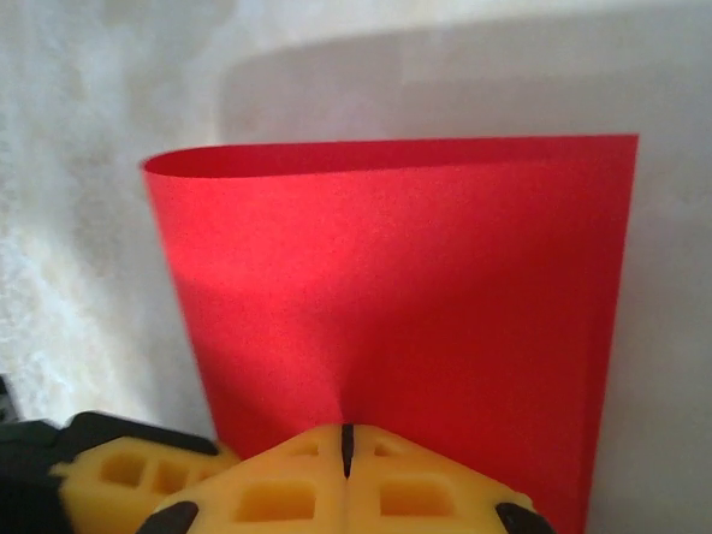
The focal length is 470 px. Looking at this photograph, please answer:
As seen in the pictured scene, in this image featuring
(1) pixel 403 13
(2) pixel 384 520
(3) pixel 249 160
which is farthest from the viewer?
(3) pixel 249 160

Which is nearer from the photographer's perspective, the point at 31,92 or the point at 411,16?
the point at 411,16

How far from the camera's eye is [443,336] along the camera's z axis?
8.0cm

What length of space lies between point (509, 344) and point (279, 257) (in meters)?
0.05

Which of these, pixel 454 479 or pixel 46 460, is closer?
pixel 454 479

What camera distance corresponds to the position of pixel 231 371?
119 mm

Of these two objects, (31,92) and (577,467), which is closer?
(577,467)

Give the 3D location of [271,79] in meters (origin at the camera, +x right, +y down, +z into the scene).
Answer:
(-0.019, -0.041, 0.104)

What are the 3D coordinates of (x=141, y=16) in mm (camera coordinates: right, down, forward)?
(-62, -73, 136)

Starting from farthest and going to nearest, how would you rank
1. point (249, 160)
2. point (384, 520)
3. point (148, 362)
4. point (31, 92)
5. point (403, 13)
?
point (31, 92) > point (148, 362) > point (249, 160) > point (403, 13) > point (384, 520)

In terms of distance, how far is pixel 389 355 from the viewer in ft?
0.29

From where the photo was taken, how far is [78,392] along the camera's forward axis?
23.6cm

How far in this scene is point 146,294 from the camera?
0.537ft

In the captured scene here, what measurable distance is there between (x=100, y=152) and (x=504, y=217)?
156 millimetres

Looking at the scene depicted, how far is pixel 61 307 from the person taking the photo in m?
0.23

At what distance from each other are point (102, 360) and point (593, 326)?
20.2 cm

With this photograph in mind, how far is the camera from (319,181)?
87mm

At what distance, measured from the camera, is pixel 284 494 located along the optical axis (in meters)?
0.07

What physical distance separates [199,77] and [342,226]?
67mm

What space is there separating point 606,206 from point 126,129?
0.15 meters

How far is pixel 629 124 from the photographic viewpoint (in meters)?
0.06

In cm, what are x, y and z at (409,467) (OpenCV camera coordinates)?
(0.8, 3.1, 7.3)

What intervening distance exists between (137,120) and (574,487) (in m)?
0.15
